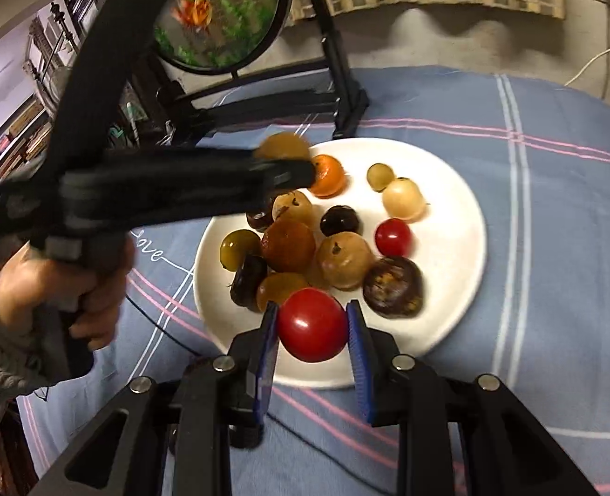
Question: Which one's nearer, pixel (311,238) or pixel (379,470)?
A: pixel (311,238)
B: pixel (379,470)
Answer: B

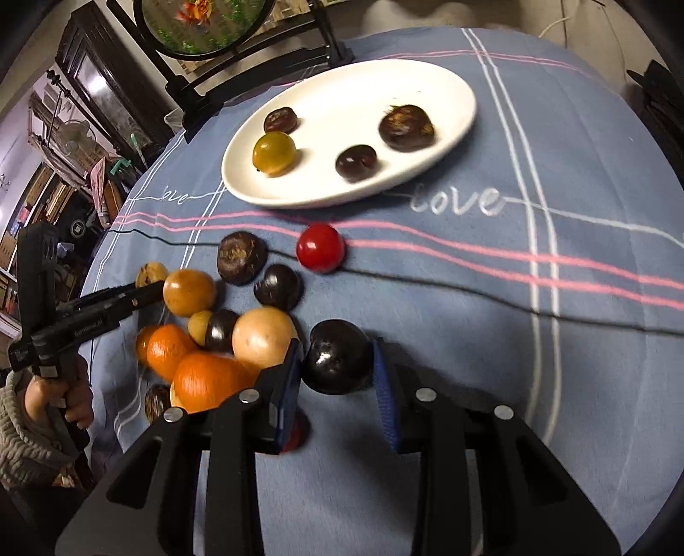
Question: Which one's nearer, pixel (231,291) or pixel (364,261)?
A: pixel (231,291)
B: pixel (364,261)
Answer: B

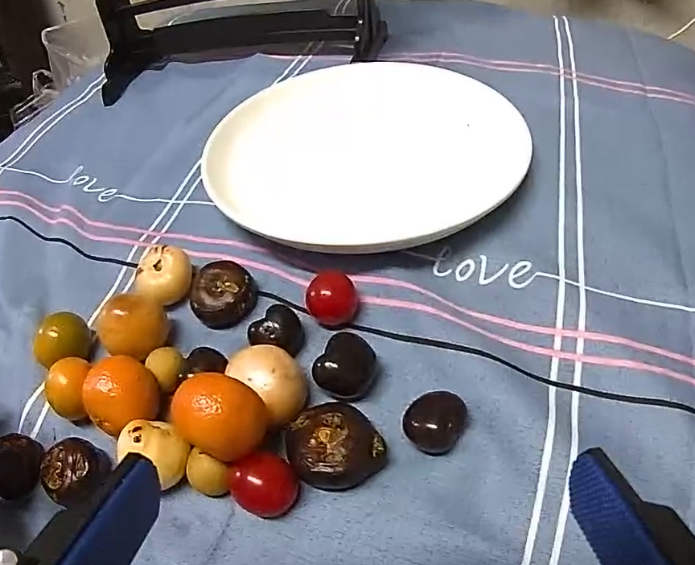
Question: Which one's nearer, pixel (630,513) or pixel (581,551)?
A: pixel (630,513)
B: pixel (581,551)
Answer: A

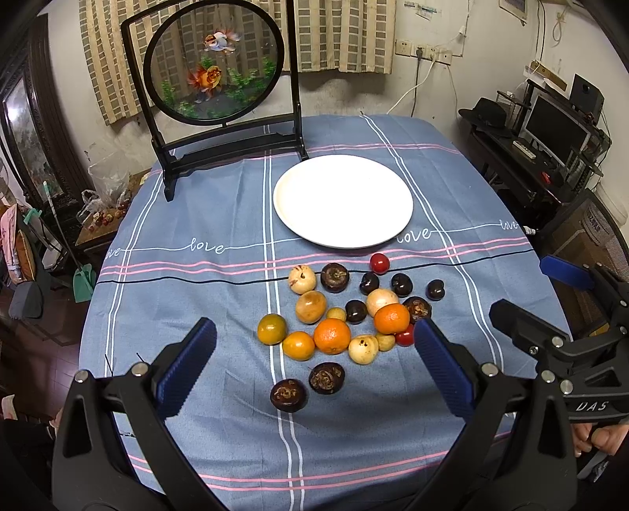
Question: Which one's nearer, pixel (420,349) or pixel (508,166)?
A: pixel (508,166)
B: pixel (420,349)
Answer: B

